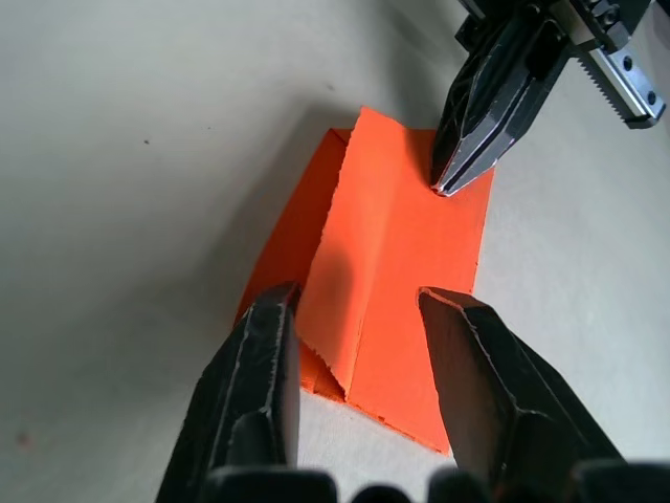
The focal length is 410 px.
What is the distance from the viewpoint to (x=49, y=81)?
9.7 cm

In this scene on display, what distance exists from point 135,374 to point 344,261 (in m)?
0.06

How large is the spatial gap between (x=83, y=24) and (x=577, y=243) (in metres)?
0.23

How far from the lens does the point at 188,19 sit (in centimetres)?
12.4

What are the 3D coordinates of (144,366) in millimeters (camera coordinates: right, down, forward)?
(-43, 26, 91)

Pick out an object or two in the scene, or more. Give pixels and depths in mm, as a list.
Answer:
- paper [403, 253]: 139 mm

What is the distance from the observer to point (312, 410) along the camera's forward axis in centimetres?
10.9

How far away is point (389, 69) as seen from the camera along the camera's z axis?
0.572 feet

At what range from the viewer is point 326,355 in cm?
10.7

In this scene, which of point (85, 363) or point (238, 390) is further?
point (85, 363)

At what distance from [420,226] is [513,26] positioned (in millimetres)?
78

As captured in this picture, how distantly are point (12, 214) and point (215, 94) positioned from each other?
6.2cm

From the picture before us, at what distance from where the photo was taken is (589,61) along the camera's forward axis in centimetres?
14.6

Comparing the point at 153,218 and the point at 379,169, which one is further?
the point at 379,169

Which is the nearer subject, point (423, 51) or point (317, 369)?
point (317, 369)

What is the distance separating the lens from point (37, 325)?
0.271 feet

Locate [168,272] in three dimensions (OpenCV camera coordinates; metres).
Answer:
(-0.041, 0.006, 0.100)

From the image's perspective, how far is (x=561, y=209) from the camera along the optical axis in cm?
21.1
